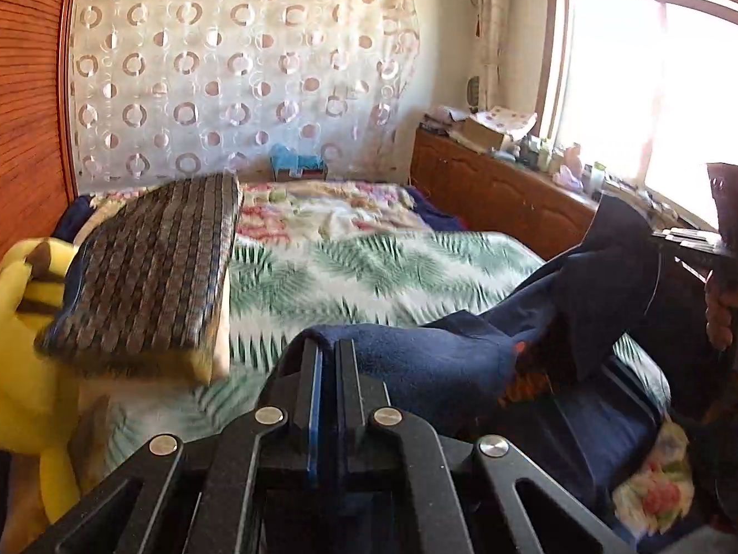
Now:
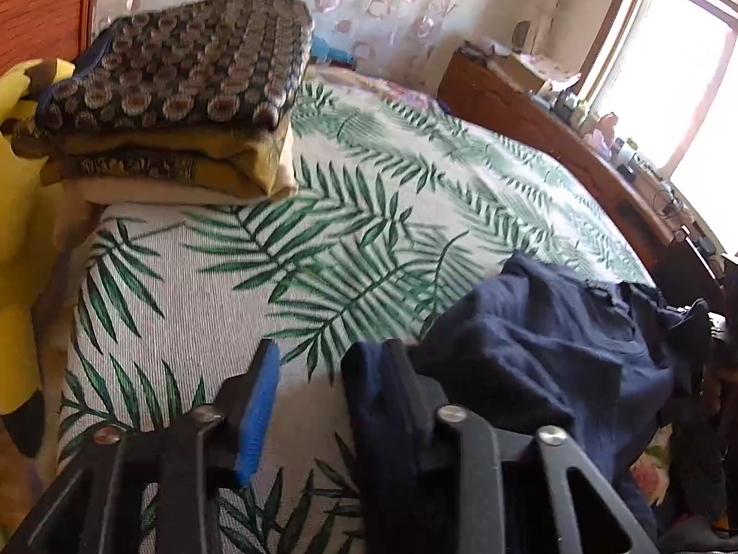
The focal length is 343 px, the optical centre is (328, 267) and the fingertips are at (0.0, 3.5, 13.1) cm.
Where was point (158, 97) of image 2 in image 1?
[122, 335]
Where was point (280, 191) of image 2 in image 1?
[219, 376]
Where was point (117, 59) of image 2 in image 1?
[91, 289]
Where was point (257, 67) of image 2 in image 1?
[181, 294]
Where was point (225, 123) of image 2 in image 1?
[164, 351]
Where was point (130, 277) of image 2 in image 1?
[133, 441]
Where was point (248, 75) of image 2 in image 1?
[175, 305]
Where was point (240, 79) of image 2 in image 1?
[170, 311]
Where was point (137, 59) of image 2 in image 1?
[104, 290]
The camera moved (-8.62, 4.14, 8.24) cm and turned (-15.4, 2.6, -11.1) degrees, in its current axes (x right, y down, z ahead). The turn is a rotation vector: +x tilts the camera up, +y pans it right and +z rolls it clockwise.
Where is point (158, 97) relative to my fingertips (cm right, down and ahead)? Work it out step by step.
In image 1: (122, 335)
Lens distortion: too large to triangulate
Estimated depth ≈ 13.8 cm
Right of the camera ≈ -8.4 cm
Down from the camera ≈ -8.3 cm
Offset = (right, down, depth) − fingertips = (-8.4, -8.3, 13.8) − (0.0, 3.5, 13.1) = (-8.4, -11.8, 0.7) cm
If I closed now, would that point be between the fingertips? no
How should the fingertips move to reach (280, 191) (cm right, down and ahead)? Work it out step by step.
In image 1: (219, 376)
Lens distortion: too large to triangulate
Estimated depth ≈ 19.4 cm
Right of the camera = (x − centre x) × depth / focal length = (280 − 328) × 19.4 / 343 = -2.7 cm
Down from the camera = (y − centre y) × depth / focal length = (191 − 267) × 19.4 / 343 = -4.3 cm
Offset = (right, down, depth) − fingertips = (-2.7, -4.3, 19.4) − (0.0, 3.5, 13.1) = (-2.7, -7.8, 6.3) cm
If I closed now, would that point be between the fingertips? no
